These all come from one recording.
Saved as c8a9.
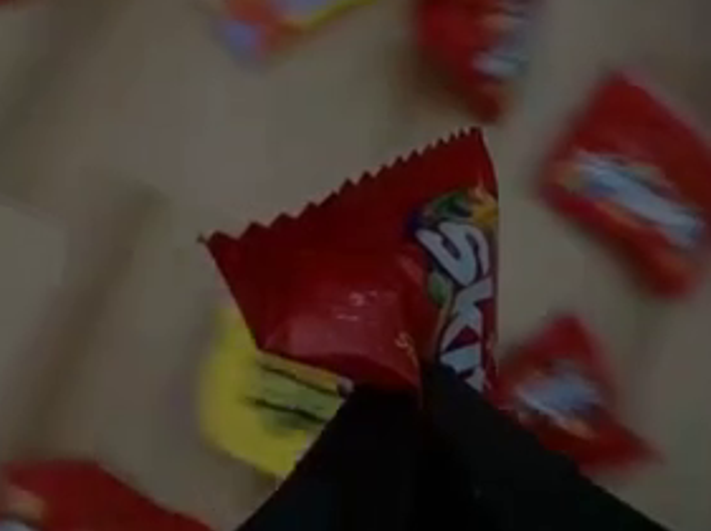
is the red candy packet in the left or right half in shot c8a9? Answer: right
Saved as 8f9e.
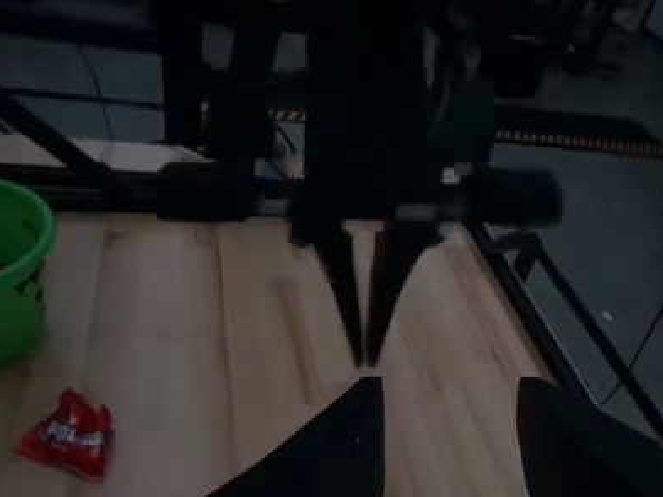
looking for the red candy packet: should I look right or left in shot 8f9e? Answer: left
